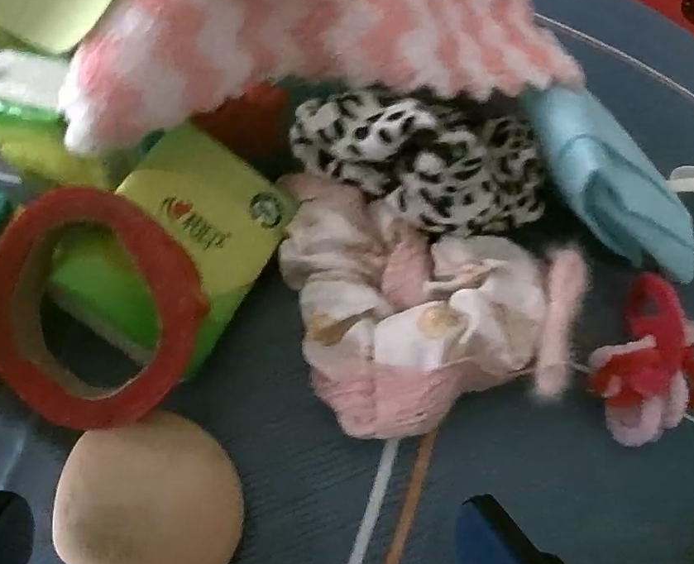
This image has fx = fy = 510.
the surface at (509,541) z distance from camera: 86mm
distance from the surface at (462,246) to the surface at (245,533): 93mm
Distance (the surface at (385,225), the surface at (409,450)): 60mm
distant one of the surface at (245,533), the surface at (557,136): the surface at (557,136)
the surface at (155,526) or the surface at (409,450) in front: the surface at (155,526)
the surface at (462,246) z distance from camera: 137mm
